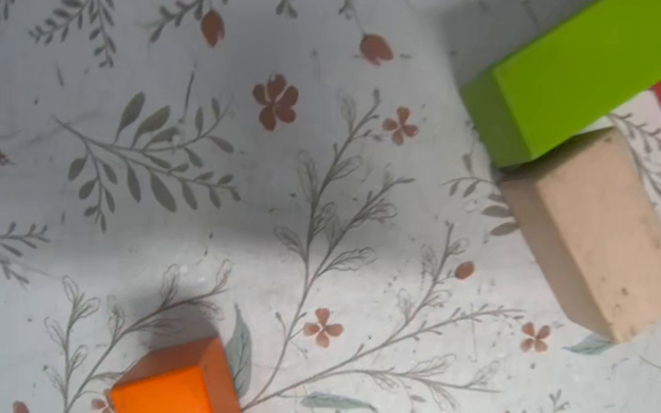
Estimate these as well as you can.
How far from the camera would you say point (349, 131) is? Answer in a sentence. It's about 155 mm away.
From this vantage point, how far off is point (276, 380)? Answer in a sentence. It's 157 mm away.
How far away does point (364, 167) sit from the point where this was shot? Tell me briefly. Somewhere near 155 mm.
Checking: how far is point (559, 348) from point (364, 167)? Tell me briefly. 101 mm
